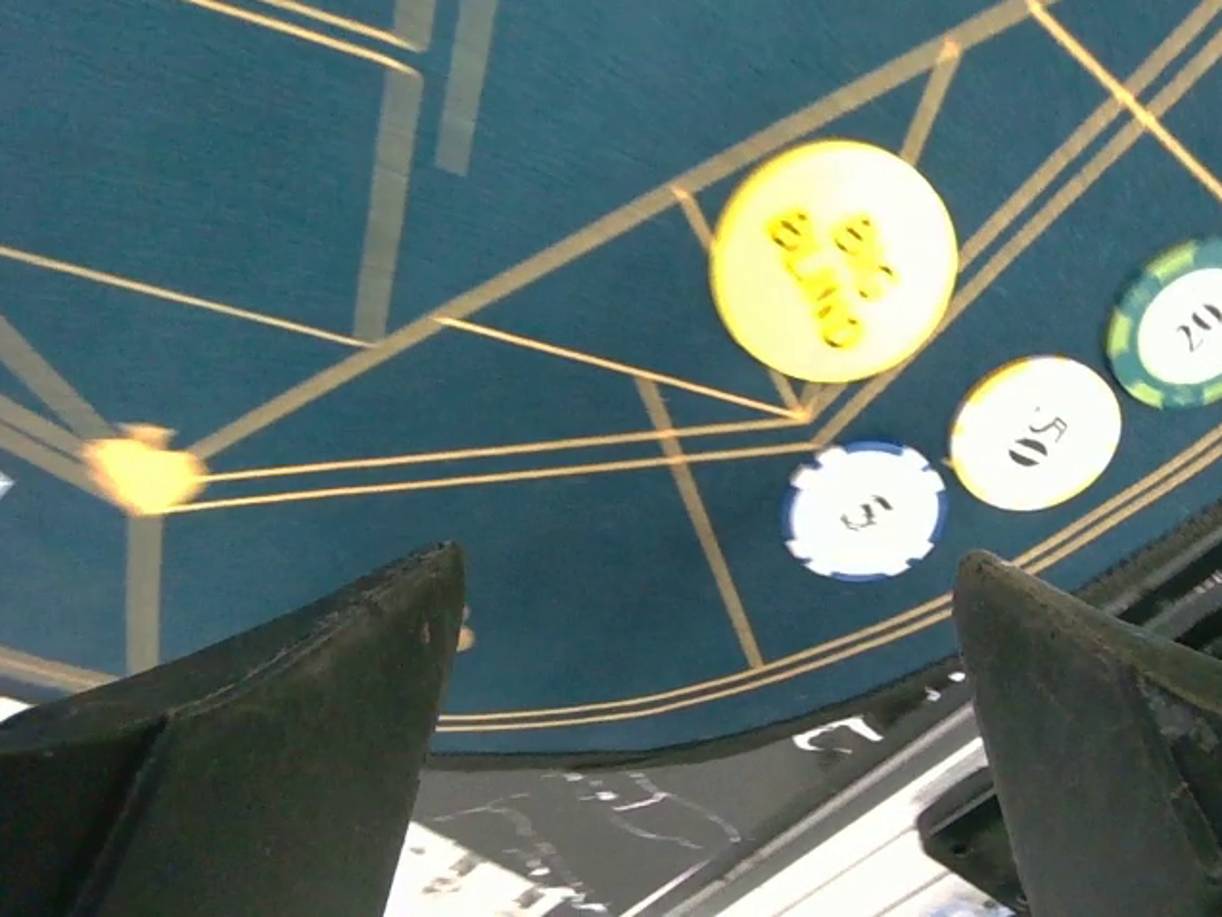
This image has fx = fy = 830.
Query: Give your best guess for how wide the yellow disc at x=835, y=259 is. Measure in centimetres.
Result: 5.2 centimetres.
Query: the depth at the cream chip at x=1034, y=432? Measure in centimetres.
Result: 20.0 centimetres.
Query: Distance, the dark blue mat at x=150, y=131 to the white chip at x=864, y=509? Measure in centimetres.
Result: 17.2 centimetres.
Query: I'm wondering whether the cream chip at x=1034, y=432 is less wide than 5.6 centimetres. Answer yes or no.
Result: Yes.
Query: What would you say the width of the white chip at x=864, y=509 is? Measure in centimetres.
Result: 4.0 centimetres.
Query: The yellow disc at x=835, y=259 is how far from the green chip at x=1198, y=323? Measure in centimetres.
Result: 8.6 centimetres.
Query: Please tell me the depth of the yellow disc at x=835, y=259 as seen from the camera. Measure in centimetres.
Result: 17.4 centimetres.
